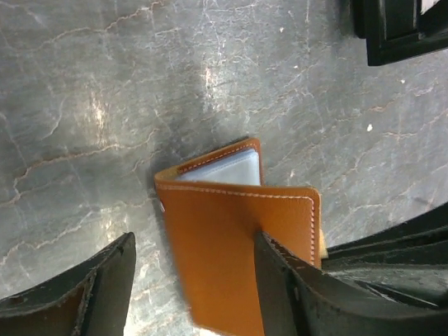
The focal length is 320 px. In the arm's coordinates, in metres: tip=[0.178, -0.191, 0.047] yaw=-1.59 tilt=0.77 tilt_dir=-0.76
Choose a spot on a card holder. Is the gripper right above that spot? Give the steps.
Card holder: at (214, 208)
Where the gripper would land: (154, 215)
Gap right in the image ≈ 0.015 m
Gap up in the image ≈ 0.011 m
Image right, in the arm's axes = (cos(yaw), sin(yaw)) = (cos(-1.59), sin(-1.59)) = (-0.019, -1.000)
Image up, in the arm's axes = (-sin(yaw), cos(yaw)) = (1.000, -0.019)
Move = gap right × image right + gap up × image up = 0.015 × (-0.019, -1.000) + 0.011 × (1.000, -0.019) = (0.011, -0.015) m
Target = tip + move = (0.178, -0.191) + (0.011, -0.015) = (0.189, -0.206) m
Distance to move = √(0.011² + (-0.015)²) = 0.019 m
Lined up (within 0.02 m)? 0.019 < 0.02, so yes
